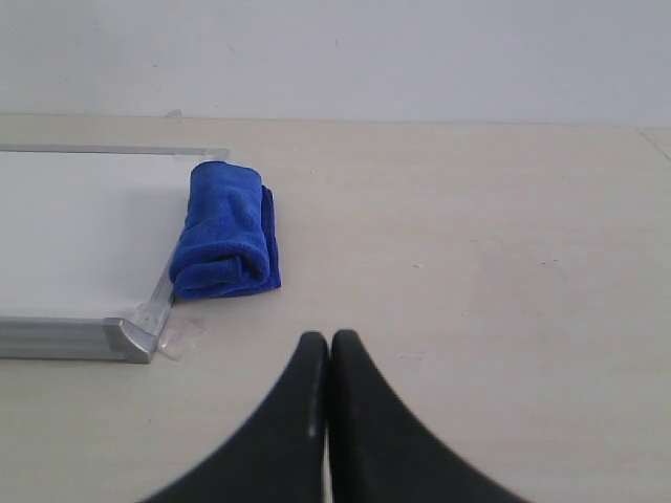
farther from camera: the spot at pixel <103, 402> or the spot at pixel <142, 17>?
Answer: I'd go with the spot at pixel <142, 17>.
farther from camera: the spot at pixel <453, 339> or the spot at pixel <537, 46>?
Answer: I'd go with the spot at pixel <537, 46>.
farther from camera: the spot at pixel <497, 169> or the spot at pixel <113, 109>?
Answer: I'd go with the spot at pixel <113, 109>.
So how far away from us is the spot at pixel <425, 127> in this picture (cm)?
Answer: 64.8 cm, roughly.
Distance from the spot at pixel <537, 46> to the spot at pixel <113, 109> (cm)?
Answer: Just about 53.2 cm.
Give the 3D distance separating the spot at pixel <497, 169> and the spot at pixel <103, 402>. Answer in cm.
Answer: Roughly 43.2 cm in a straight line.
